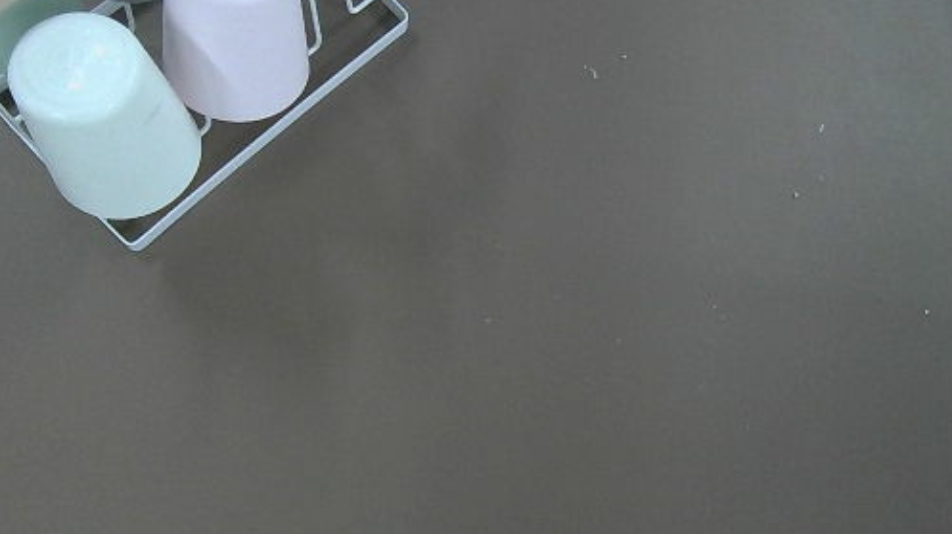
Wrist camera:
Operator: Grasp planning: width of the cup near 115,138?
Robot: 6.5 cm.
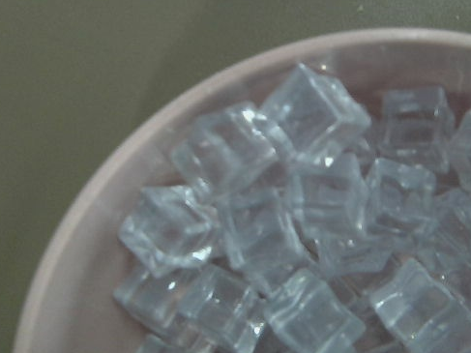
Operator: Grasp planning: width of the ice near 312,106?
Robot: 2.9 cm.
